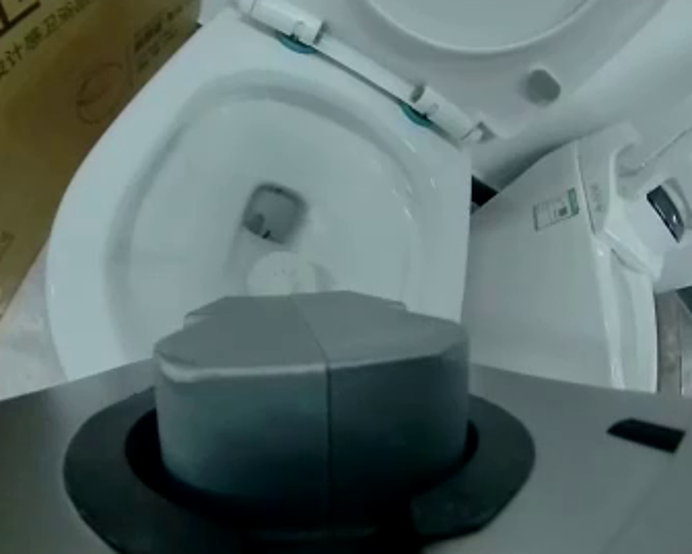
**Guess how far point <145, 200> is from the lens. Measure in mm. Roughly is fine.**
Roughly 238 millimetres from the viewpoint.

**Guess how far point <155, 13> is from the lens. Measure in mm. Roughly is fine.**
Roughly 341 millimetres from the viewpoint.

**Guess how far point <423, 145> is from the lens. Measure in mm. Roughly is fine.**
Roughly 342 millimetres from the viewpoint.

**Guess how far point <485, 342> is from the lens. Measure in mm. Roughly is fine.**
Roughly 715 millimetres from the viewpoint.

